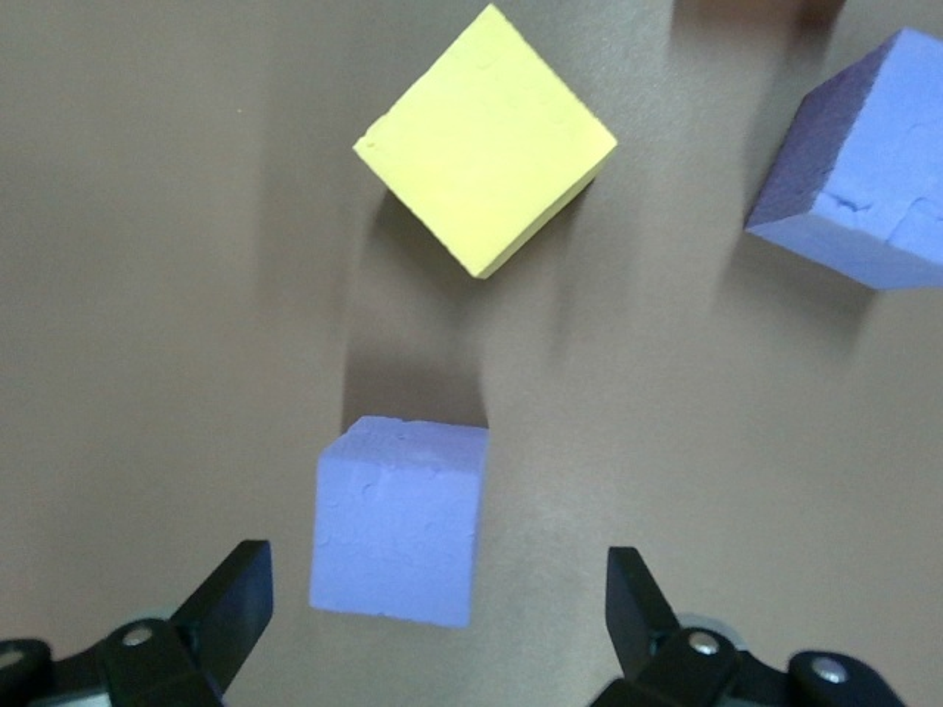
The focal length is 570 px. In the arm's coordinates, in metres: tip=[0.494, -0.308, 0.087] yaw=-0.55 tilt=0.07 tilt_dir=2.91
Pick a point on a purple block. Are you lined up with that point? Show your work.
Purple block: pixel (402, 520)
Going straight down, the gripper lands at: (453, 525)
Error right in the picture ≈ -0.019 m
Error up in the picture ≈ 0.002 m
Picture right, in the arm's axes = (cos(yaw), sin(yaw)) = (cos(-0.55), sin(-0.55)) = (0.853, -0.523)
Picture up, in the arm's axes = (-sin(yaw), cos(yaw)) = (0.523, 0.853)
Move = error right · picture right + error up · picture up = -0.019 · (0.853, -0.523) + 0.002 · (0.523, 0.853) = (-0.015, 0.012) m
New position = tip + move = (0.494, -0.308) + (-0.015, 0.012) = (0.479, -0.296) m
Distance to move = √((-0.015)² + 0.012²) = 0.019 m
Lined up (within 0.02 m)? 0.019 < 0.02, so yes
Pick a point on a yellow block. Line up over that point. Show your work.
Yellow block: pixel (486, 140)
Going straight down, the gripper lands at: (453, 525)
Error right in the picture ≈ 0.014 m
Error up in the picture ≈ 0.130 m
Picture right, in the arm's axes = (cos(yaw), sin(yaw)) = (cos(-0.55), sin(-0.55)) = (0.853, -0.523)
Picture up, in the arm's axes = (-sin(yaw), cos(yaw)) = (0.523, 0.853)
Move = error right · picture right + error up · picture up = 0.014 · (0.853, -0.523) + 0.130 · (0.523, 0.853) = (0.080, 0.104) m
New position = tip + move = (0.494, -0.308) + (0.080, 0.104) = (0.574, -0.204) m
Distance to move = √(0.080² + 0.104²) = 0.131 m
Lined up already (within 0.02 m)? 0.131 ≥ 0.02, so no
